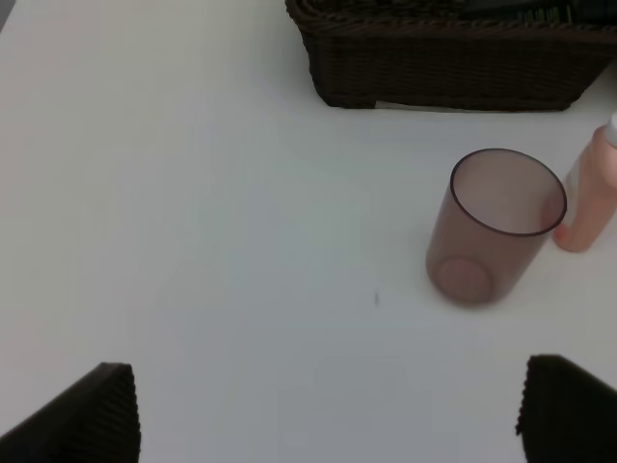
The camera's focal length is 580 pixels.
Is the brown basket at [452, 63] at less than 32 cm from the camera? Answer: No
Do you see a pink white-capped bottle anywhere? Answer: Yes
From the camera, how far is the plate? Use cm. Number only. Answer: No plate in view
